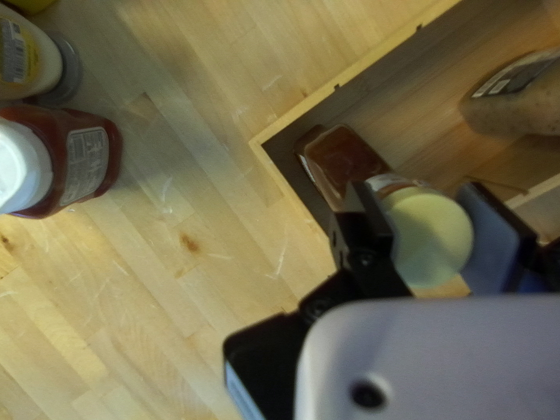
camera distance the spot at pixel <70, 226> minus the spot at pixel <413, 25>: 108 mm
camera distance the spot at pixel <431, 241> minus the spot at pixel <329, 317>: 51 mm
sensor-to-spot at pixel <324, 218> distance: 371 mm
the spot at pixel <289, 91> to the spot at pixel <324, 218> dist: 117 mm
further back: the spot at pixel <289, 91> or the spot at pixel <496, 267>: the spot at pixel <289, 91>
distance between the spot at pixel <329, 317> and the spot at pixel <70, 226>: 348 mm
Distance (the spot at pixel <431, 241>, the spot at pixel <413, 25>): 178 mm
